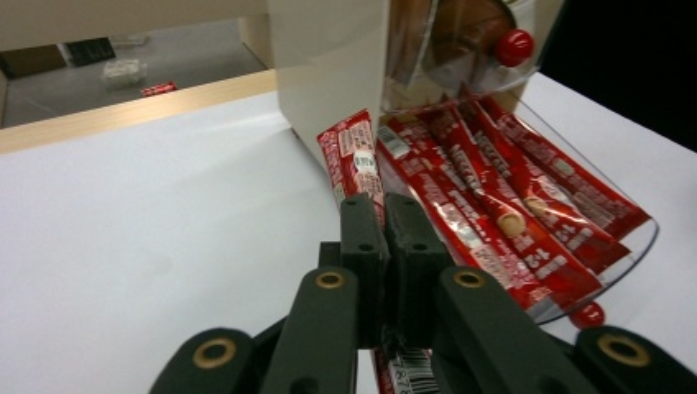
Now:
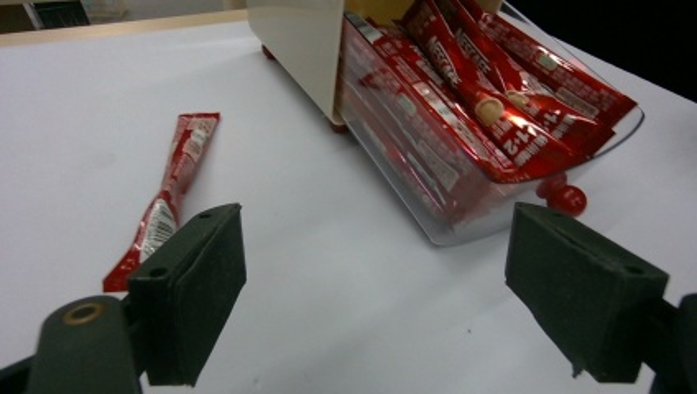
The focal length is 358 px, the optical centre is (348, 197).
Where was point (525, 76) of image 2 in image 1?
[543, 180]
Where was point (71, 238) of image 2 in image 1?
[140, 352]
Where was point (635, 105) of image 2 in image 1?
[649, 218]
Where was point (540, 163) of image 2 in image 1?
[560, 279]
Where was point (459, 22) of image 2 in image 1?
[480, 124]
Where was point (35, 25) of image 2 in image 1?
[67, 59]
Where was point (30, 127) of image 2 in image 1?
[94, 230]
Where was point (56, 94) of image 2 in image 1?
[112, 191]
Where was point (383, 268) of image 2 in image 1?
hidden
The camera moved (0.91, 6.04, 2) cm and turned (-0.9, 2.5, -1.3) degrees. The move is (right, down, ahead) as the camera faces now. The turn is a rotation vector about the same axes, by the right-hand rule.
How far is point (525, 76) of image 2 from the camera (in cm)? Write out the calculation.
In image 1: (543, 180)
Lens distortion: small
Without the rotation = (543, 180) rotated by (0.9, -2.5, 1.3) degrees = (524, 179)
Parallax in y = 179 - 76 = 103 px
Pixels from centre = 179 - 197 = -18 px
Depth = (focal length * move down - pixels from centre * move ahead) / parallax = (358 * 6.04 - (-18) * 2) / 103 = (2162.32 - (-36)) / 103 = 2198.32 / 103 = 21.3 cm
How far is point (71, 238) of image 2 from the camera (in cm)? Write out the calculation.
In image 1: (140, 352)
Lens distortion: small
Without the rotation = (140, 352) rotated by (0.9, -2.5, 1.3) degrees = (117, 344)
Parallax in y = 344 - 238 = 106 px
Pixels from centre = 344 - 197 = 147 px
Depth = (focal length * move down - pixels from centre * move ahead) / parallax = (358 * 6.04 - 147 * 2) / 106 = (2162.32 - 294) / 106 = 1868.32 / 106 = 17.6 cm
